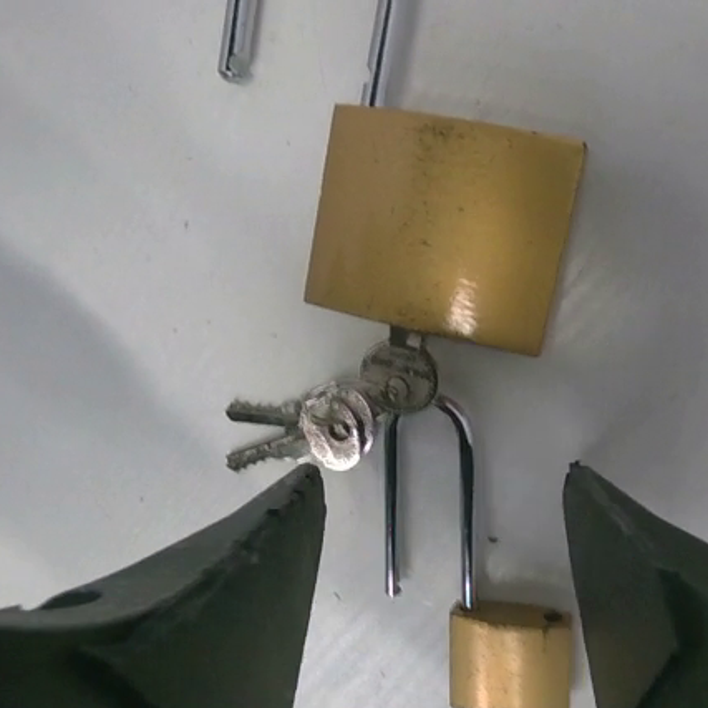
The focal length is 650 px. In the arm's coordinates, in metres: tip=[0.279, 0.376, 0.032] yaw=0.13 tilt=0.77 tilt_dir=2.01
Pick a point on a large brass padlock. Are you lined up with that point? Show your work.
Large brass padlock: at (446, 227)
Where the gripper would land if lowered vertically: (457, 468)
Gap right in the picture ≈ 0.002 m
Gap up in the picture ≈ 0.055 m
Picture right, in the arm's axes = (cos(yaw), sin(yaw)) = (cos(0.13), sin(0.13)) = (0.992, 0.130)
Picture up, in the arm's axes = (-sin(yaw), cos(yaw)) = (-0.130, 0.992)
Move = gap right × picture right + gap up × picture up = 0.002 × (0.992, 0.130) + 0.055 × (-0.130, 0.992) = (-0.005, 0.055) m
New position = tip + move = (0.279, 0.376) + (-0.005, 0.055) = (0.274, 0.431) m
Length of the move = √((-0.005)² + 0.055²) = 0.055 m
Lined up (within 0.02 m)? 0.055 ≥ 0.02, so no
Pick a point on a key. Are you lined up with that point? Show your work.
Key: at (400, 385)
Where the gripper would land if lowered vertically: (457, 468)
Gap right in the picture ≈ -0.011 m
Gap up in the picture ≈ 0.021 m
Picture right, in the arm's axes = (cos(yaw), sin(yaw)) = (cos(0.13), sin(0.13)) = (0.992, 0.130)
Picture up, in the arm's axes = (-sin(yaw), cos(yaw)) = (-0.130, 0.992)
Move = gap right × picture right + gap up × picture up = -0.011 × (0.992, 0.130) + 0.021 × (-0.130, 0.992) = (-0.014, 0.019) m
New position = tip + move = (0.279, 0.376) + (-0.014, 0.019) = (0.265, 0.395) m
Length of the move = √((-0.014)² + 0.019²) = 0.024 m
Lined up (within 0.02 m)? 0.024 ≥ 0.02, so no
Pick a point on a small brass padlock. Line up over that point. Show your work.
Small brass padlock: at (511, 664)
Where the gripper would land if lowered vertically: (457, 468)
Gap right in the picture ≈ 0.016 m
Gap up in the picture ≈ -0.044 m
Picture right, in the arm's axes = (cos(yaw), sin(yaw)) = (cos(0.13), sin(0.13)) = (0.992, 0.130)
Picture up, in the arm's axes = (-sin(yaw), cos(yaw)) = (-0.130, 0.992)
Move = gap right × picture right + gap up × picture up = 0.016 × (0.992, 0.130) + (-0.044) × (-0.130, 0.992) = (0.022, -0.042) m
New position = tip + move = (0.279, 0.376) + (0.022, -0.042) = (0.301, 0.334) m
Length of the move = √(0.022² + (-0.042)²) = 0.047 m
Lined up already (within 0.02 m)? 0.047 ≥ 0.02, so no
